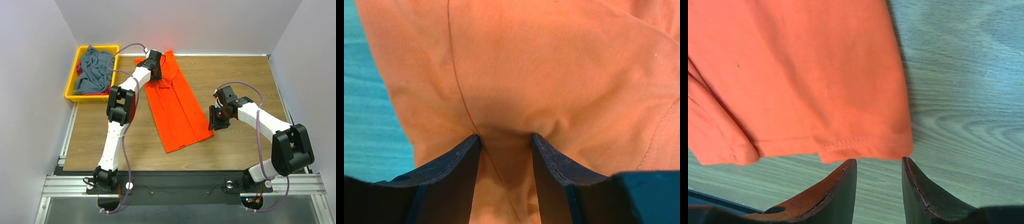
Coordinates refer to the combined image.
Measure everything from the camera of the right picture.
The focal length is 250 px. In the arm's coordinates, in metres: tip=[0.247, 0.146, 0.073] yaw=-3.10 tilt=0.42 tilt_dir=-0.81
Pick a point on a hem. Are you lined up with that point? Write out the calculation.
Hem: pixel (868, 147)
Spot straight below the gripper: (891, 138)
Error right in the picture ≈ -0.017 m
Error up in the picture ≈ -0.011 m
Picture right, in the arm's axes = (cos(yaw), sin(yaw)) = (cos(-3.10), sin(-3.10)) = (-0.999, -0.042)
Picture up, in the arm's axes = (-sin(yaw), cos(yaw)) = (0.042, -0.999)
Move = error right · picture right + error up · picture up = -0.017 · (-0.999, -0.042) + (-0.011) · (0.042, -0.999) = (0.017, 0.012) m
New position = tip + move = (0.247, 0.146) + (0.017, 0.012) = (0.264, 0.158) m
Length of the move = √(0.017² + 0.012²) = 0.021 m
Lined up (within 0.02 m)? 0.021 ≥ 0.02, so no
